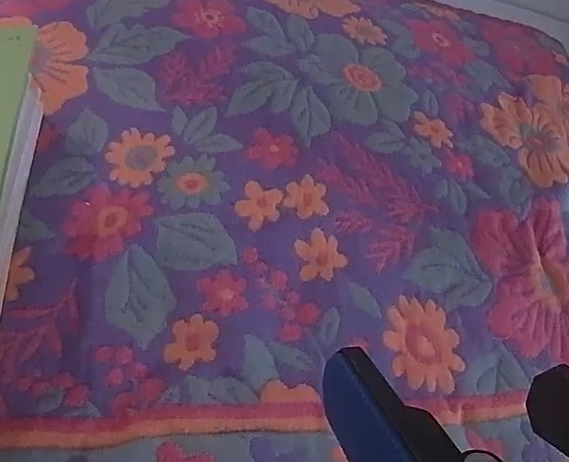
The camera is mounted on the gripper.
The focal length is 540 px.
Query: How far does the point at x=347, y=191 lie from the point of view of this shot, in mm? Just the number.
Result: 316
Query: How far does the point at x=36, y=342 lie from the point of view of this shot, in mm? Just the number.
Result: 209
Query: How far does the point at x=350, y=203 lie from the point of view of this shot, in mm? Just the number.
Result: 310
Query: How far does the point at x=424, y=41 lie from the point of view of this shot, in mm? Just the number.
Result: 461
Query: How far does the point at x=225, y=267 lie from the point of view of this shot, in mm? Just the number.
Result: 261
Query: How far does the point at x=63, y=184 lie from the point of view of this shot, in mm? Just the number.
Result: 264
